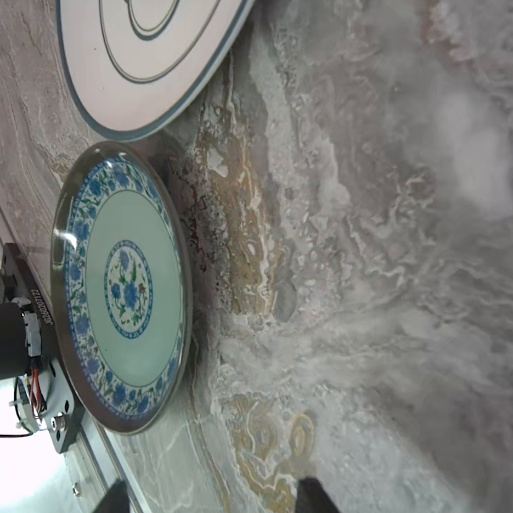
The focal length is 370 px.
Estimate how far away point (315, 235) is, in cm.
13.0
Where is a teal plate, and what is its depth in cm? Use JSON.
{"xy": [119, 251], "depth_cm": 22.3}
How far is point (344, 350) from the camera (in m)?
0.12
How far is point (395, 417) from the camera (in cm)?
11.4
